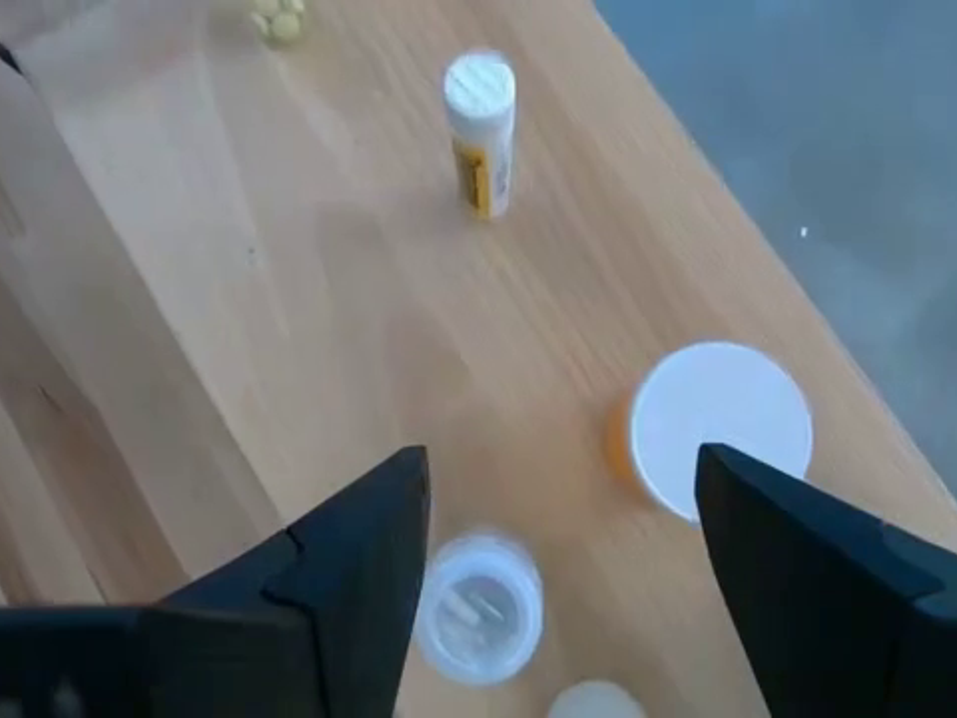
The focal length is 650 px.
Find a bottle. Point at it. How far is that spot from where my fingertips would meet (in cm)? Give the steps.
Where the fingertips would meet: pixel (573, 470), depth ~ 10.9 cm
Bottle: pixel (481, 92), depth ~ 16.4 cm
Forward = object depth - fingertip depth = 16.4 - 10.9 = 5.5 cm
Right of the fingertips ~ -1.8 cm
Down from the fingertips ~ -8.6 cm
Straight-line distance = sqrt(forward**2 + right**2 + down**2) = sqrt(5.5**2 + (-1.8)**2 + (-8.6)**2) = 10.4 cm
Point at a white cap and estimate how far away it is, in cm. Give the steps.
Location: (720, 397)
Opposite edges: (632, 458), (798, 390)
Apparent size = sqrt((798 - 632)**2 + (458 - 390)**2) = 179 px
Real size ~ 4.5 cm
Distance from the camera = focal length * real size / apparent size = 650 * 4.5 / 179 = 16.3 cm
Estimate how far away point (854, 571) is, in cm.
6.6
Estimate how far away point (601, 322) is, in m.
0.227
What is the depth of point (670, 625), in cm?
21.3
